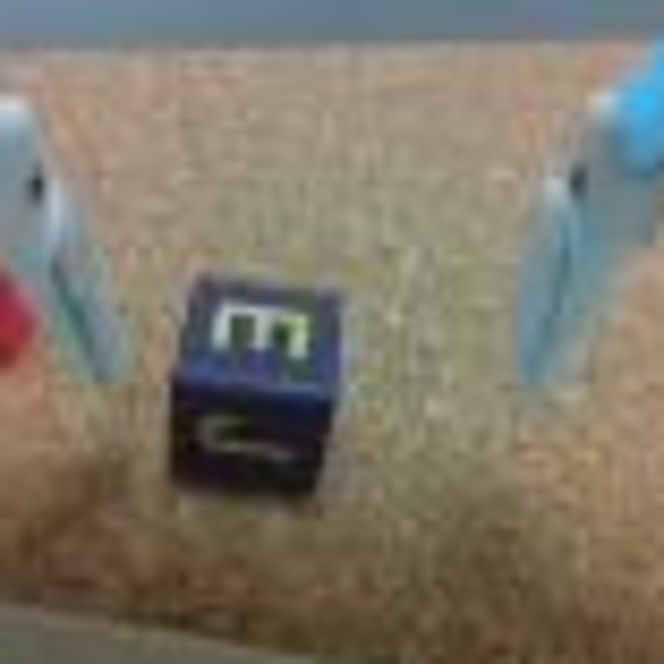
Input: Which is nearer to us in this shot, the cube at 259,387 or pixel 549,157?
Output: The cube at 259,387
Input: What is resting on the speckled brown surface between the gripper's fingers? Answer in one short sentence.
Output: A dark purple block with letters is resting on the speckled brown surface.
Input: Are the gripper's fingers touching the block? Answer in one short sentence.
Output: No, the gripper's fingers are not touching the block.
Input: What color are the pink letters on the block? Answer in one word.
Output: Yellow
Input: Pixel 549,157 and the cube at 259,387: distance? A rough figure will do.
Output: 19 centimeters
